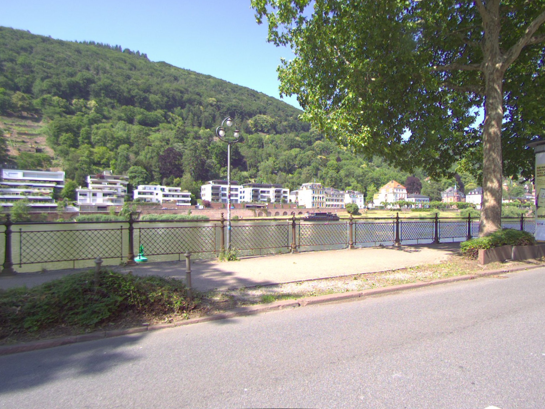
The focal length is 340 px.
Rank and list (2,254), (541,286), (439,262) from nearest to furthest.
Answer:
(541,286) < (2,254) < (439,262)

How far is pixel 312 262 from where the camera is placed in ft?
29.8

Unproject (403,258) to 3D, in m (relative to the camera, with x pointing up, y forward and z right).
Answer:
(-1.52, 9.76, 3.84)

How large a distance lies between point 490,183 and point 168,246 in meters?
10.4

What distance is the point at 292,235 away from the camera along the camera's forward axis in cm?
1112

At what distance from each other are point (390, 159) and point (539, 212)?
21.3 ft

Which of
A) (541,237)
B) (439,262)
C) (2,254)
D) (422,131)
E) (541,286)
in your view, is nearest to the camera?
(541,286)

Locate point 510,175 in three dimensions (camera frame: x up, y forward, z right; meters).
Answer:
(2.02, 23.38, 16.85)

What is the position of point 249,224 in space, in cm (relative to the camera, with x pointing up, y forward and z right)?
(-59, 1038, -70)

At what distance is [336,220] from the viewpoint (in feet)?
39.5

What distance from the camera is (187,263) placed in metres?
8.50

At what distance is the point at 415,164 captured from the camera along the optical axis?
64.4 ft

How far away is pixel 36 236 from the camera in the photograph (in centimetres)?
778

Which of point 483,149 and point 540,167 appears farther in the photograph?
point 540,167

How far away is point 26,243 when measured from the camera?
779 centimetres

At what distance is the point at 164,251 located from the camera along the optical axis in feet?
30.0

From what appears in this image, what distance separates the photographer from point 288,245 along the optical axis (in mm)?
11173

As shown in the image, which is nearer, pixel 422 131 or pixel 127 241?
pixel 127 241

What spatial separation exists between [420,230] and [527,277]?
21.3 ft

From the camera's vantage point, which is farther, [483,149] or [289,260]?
[483,149]

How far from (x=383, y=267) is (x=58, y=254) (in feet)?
26.0

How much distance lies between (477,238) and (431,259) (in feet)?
4.47

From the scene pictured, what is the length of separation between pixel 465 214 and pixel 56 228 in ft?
53.7
